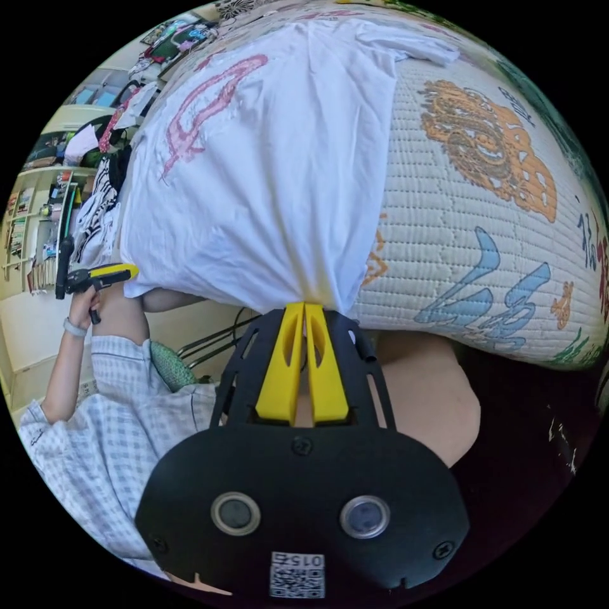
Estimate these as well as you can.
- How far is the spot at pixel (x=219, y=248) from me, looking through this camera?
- 7.2 in.
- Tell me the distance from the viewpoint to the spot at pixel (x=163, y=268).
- 9.8 in.
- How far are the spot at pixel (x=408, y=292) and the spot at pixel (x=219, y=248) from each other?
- 7.9 in.
